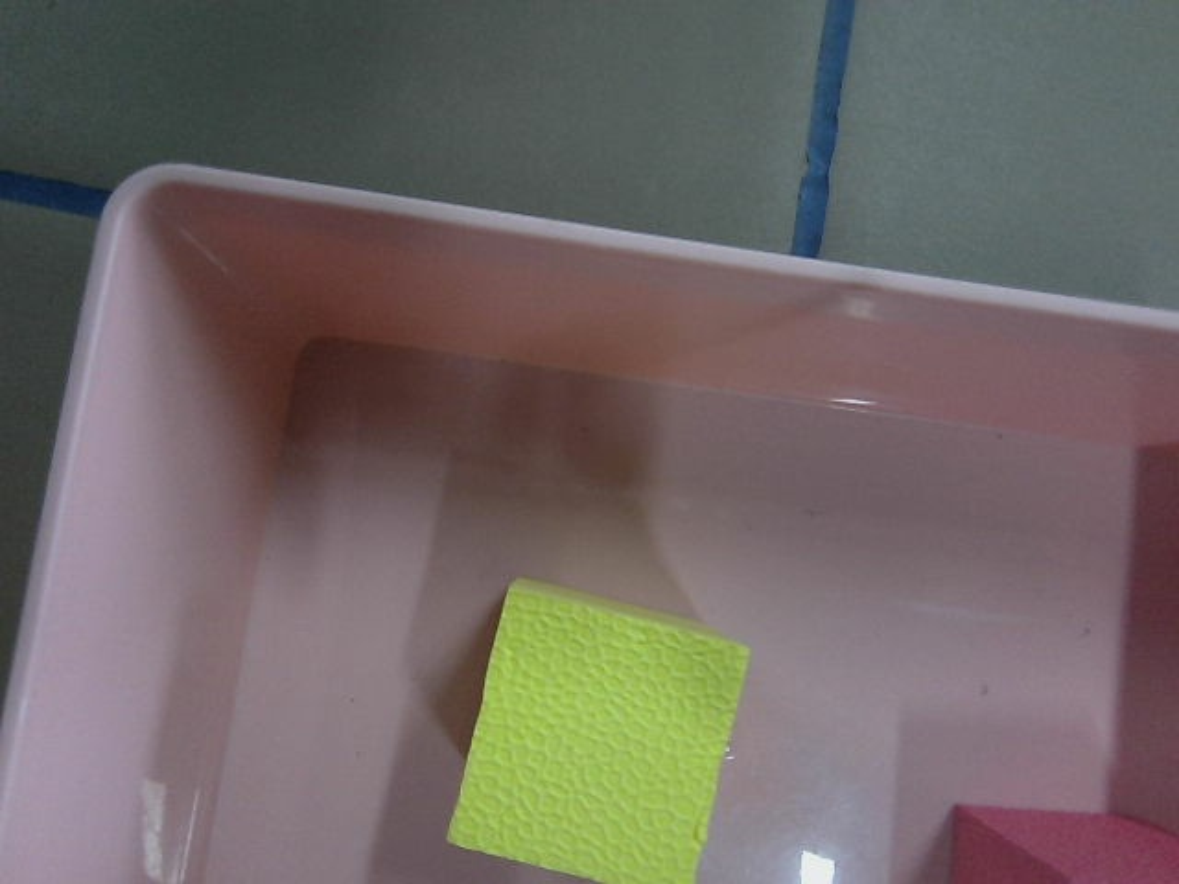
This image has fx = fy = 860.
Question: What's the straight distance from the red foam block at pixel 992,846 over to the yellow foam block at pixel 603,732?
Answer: 13.0 cm.

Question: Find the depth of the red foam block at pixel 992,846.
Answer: 24.8 cm.

